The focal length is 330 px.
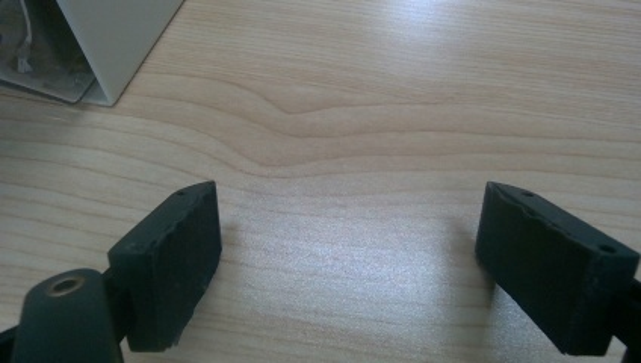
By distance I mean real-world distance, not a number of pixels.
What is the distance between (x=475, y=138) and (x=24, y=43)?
15.6 centimetres

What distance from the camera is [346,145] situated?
12.2 cm

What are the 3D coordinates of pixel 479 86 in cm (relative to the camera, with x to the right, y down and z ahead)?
(6.6, -3.9, 13.6)

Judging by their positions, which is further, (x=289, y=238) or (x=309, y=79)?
(x=309, y=79)

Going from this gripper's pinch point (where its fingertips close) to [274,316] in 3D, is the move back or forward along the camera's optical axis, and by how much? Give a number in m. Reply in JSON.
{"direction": "back", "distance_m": 0.018}

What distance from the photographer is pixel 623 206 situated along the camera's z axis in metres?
0.111

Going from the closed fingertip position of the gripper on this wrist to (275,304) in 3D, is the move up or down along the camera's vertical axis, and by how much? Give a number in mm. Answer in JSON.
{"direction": "down", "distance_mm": 30}

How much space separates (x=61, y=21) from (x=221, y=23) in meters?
0.064

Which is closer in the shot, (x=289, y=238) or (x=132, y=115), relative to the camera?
(x=289, y=238)

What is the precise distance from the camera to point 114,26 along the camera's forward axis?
4.82 inches

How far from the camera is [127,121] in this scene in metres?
0.127

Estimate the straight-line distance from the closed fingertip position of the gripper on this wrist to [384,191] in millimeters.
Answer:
14

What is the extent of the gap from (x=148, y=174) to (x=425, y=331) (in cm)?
10.4

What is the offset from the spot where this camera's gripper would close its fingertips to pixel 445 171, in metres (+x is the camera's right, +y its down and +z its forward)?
(0.036, -0.010, 0.005)

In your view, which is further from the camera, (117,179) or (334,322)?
(117,179)

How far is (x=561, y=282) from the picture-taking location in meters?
0.064

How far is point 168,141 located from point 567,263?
0.124m

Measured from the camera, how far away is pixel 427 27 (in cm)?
15.2

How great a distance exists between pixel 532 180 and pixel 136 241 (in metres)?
0.123

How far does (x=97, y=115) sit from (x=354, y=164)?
0.103m

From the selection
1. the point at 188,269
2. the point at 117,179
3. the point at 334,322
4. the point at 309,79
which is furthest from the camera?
the point at 309,79

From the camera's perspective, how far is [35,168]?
117mm

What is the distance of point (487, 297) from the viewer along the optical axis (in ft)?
0.319

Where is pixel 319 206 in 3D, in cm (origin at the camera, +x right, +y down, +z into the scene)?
(0.0, 0.9, 11.1)

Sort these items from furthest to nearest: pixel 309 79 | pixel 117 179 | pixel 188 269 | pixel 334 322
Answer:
pixel 309 79 > pixel 117 179 > pixel 334 322 > pixel 188 269

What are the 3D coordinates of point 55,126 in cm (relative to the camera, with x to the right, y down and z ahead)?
(-10.3, -2.1, 12.6)

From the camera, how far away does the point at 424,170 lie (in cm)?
11.7
